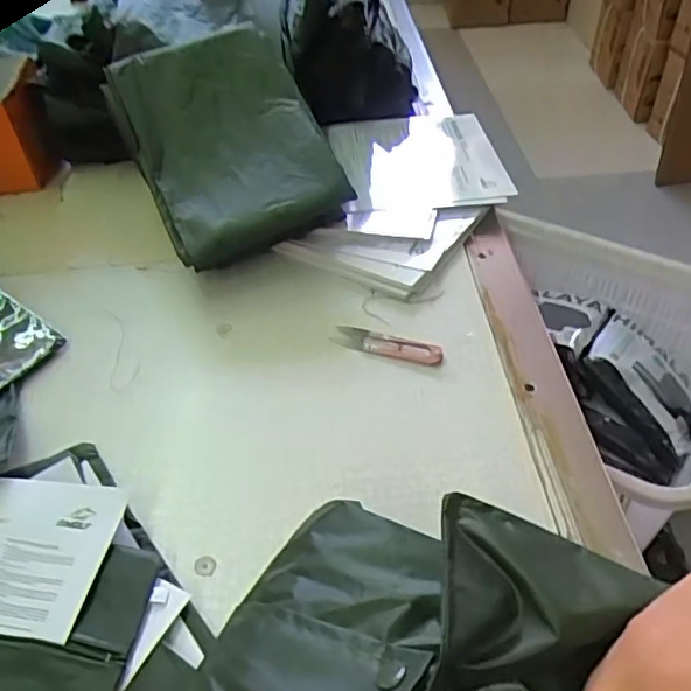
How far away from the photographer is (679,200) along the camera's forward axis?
2452 millimetres

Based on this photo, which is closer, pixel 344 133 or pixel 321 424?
pixel 321 424

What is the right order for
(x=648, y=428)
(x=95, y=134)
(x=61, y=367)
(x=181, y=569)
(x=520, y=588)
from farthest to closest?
(x=648, y=428)
(x=95, y=134)
(x=61, y=367)
(x=181, y=569)
(x=520, y=588)

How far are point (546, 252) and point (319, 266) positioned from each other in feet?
3.150

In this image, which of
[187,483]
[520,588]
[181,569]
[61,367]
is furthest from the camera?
[61,367]

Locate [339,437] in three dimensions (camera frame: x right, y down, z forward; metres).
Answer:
(-0.005, 0.071, 0.505)

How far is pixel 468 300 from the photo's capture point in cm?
62.8

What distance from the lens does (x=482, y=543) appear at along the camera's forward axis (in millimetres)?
299

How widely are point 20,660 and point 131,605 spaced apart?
2.58 inches

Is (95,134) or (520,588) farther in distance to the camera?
(95,134)

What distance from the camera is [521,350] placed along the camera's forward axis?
22.63 inches

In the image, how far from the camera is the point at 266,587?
1.139ft

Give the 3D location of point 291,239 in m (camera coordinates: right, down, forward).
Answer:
(-0.056, -0.109, 0.676)

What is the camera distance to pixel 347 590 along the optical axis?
328mm

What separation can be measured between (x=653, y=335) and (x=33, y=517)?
4.421 ft

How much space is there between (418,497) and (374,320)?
0.635 ft

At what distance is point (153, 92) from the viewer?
2.301 feet

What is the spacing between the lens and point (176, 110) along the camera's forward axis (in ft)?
2.301

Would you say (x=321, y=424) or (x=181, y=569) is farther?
(x=321, y=424)

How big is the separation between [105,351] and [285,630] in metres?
0.366

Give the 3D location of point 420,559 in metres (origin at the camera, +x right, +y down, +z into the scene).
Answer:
(0.038, 0.108, 0.331)

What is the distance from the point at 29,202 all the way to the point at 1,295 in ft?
0.684

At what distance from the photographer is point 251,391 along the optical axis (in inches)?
21.67
